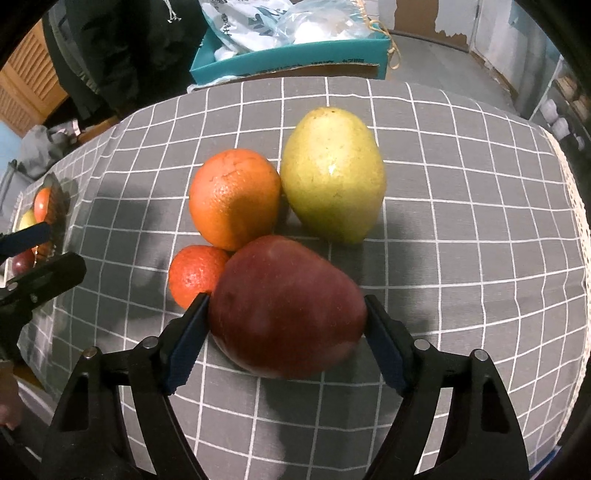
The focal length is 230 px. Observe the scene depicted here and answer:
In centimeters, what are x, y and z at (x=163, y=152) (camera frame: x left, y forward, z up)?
(12.7, 19.9, 9.0)

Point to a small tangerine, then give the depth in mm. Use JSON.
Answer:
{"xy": [195, 275], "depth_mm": 117}

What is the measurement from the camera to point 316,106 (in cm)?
17.5

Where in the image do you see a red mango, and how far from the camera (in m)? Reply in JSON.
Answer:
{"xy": [288, 310], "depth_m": 0.080}

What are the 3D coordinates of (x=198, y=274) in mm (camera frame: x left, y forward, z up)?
(48, 118, -19)

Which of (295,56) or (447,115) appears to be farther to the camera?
(295,56)

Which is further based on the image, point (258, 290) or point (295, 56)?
point (295, 56)

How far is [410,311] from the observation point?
0.421 ft

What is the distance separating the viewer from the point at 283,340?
0.261 feet

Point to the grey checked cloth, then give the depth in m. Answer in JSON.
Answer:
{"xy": [461, 229], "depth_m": 0.136}

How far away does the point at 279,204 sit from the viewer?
0.418ft

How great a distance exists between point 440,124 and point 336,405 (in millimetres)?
237

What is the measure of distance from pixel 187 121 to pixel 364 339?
0.252m

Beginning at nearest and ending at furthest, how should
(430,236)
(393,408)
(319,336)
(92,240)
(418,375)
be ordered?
(418,375), (319,336), (393,408), (430,236), (92,240)

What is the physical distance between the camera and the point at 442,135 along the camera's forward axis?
0.494 feet

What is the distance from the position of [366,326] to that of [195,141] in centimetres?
21.1

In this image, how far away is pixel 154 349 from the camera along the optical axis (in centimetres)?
6.6

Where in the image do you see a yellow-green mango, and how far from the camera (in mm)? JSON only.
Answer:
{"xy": [332, 173], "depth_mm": 106}

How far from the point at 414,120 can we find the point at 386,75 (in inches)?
10.78

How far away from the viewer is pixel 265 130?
0.604 feet

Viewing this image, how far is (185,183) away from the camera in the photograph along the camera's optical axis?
0.185 meters
